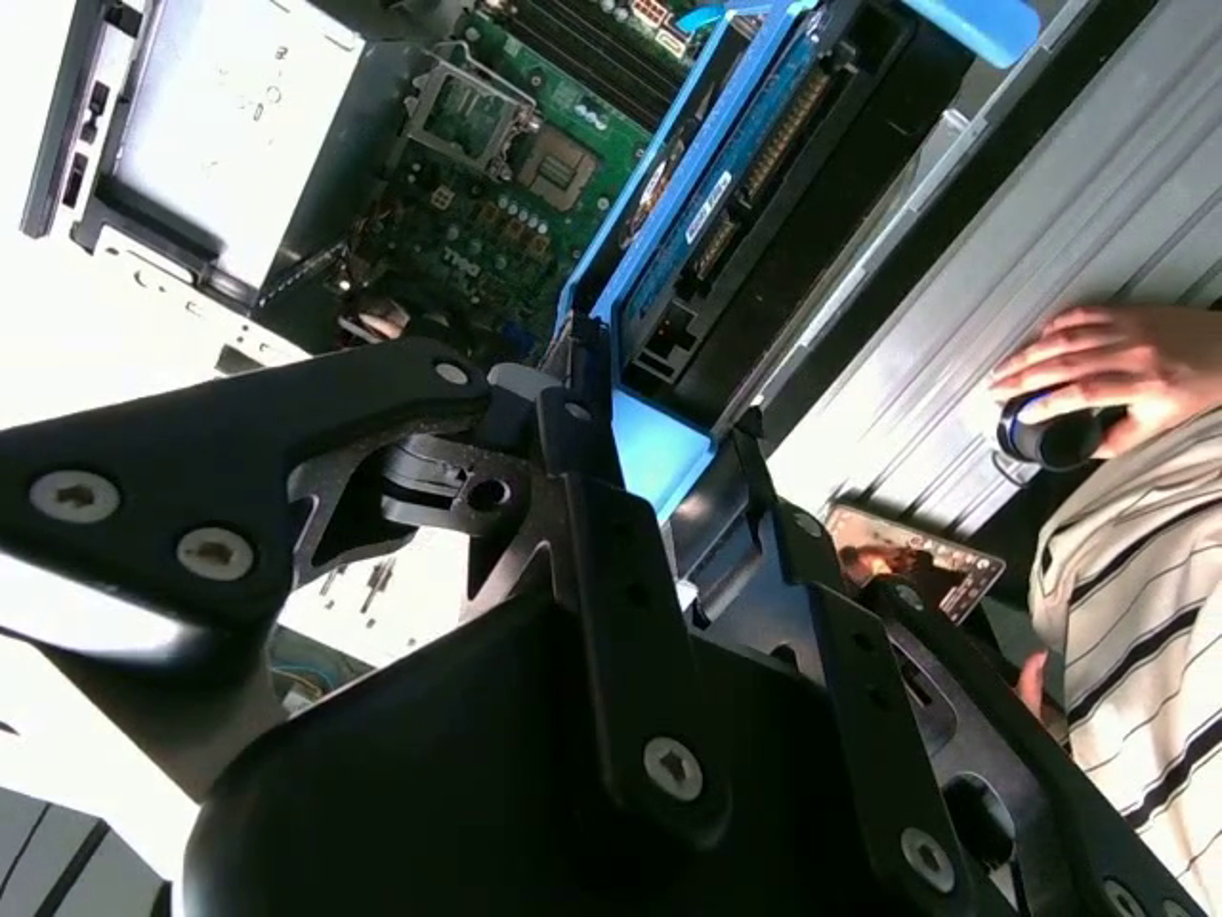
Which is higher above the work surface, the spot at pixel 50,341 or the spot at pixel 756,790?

the spot at pixel 756,790

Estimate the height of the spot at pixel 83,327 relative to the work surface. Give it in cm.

around 0.0 cm

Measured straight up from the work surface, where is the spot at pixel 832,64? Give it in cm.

around 36.9 cm

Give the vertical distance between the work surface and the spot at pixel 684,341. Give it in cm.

around 37.3 cm

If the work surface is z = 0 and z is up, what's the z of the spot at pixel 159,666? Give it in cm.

around 46.9 cm

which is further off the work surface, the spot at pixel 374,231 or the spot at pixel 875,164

the spot at pixel 875,164

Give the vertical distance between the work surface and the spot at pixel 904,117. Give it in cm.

around 37.2 cm

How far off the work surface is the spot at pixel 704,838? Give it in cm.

around 47.7 cm

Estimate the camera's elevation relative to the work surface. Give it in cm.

around 51.6 cm

